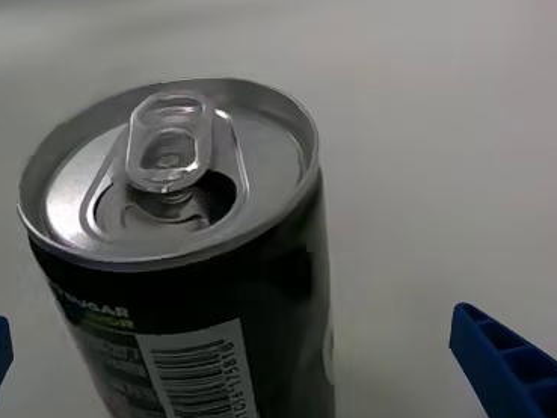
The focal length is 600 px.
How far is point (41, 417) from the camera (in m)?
0.180
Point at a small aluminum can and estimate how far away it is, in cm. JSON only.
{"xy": [192, 261], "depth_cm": 8.5}
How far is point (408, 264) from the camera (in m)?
0.211
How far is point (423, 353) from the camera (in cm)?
18.1
